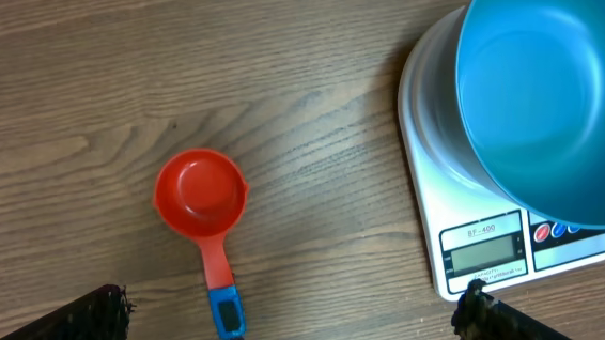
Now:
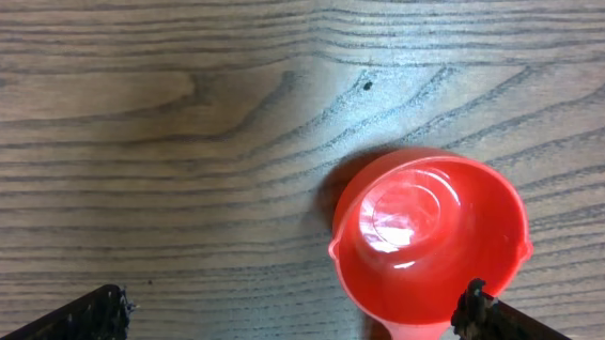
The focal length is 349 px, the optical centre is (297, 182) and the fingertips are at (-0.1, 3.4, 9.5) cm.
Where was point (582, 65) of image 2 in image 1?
[277, 98]
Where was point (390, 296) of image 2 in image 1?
[199, 227]
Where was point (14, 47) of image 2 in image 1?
out of view
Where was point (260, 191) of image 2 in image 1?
[130, 189]
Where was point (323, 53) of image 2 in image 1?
[149, 115]
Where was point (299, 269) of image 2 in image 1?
[159, 228]
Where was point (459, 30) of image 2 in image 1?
[213, 92]
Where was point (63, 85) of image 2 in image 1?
[21, 153]
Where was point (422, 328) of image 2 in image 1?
[213, 237]
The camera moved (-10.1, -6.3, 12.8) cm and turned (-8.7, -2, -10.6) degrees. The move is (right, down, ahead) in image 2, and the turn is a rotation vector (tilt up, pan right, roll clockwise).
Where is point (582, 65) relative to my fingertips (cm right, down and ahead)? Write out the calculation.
In image 1: (277, 98)
Lens distortion: small
Without the rotation = (277, 98) rotated by (8.7, 2, 10.6) degrees = (310, 38)
Disparity in x = 310 − 582 = -272 px
Pixels from centre = 310 − 297 = 13 px
Depth = (focal length × move right − pixels from centre × move ahead) / disparity = (349 × (-10.1) − 13 × 12.8) / (-272) = (-3524.9 − 166.4) / (-272) = -3691.3 / (-272) = 13.6 cm
Right of the camera ≈ 11.3 cm
Down from the camera ≈ -4.6 cm
From the fingertips = (right, down, depth) − fingertips = (11.3, -4.6, 13.6) − (-0.1, 3.4, 9.5) = (11.4, -8.0, 4.1) cm
Between the fingers? no
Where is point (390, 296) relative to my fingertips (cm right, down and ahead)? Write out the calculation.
In image 1: (199, 227)
Lens distortion: small
Without the rotation = (199, 227) rotated by (8.7, 2, 10.6) degrees = (211, 156)
Disparity in x = 211 − 390 = -179 px
Pixels from centre = 211 − 297 = -86 px
Depth = (focal length × move right − pixels from centre × move ahead) / disparity = (349 × (-10.1) − (-86) × 12.8) / (-179) = (-3524.9 − (-1100.8)) / (-179) = -2424.1 / (-179) = 13.5 cm
Right of the camera = (x − centre x) × depth / focal length = (390 − 297) × 13.5 / 349 = 3.6 cm
Down from the camera = (y − centre y) × depth / focal length = (296 − 182) × 13.5 / 349 = 4.4 cm
From the fingertips = (right, down, depth) − fingertips = (3.6, 4.4, 13.5) − (-0.1, 3.4, 9.5) = (3.7, 1.0, 4.0) cm
Between the fingers? no
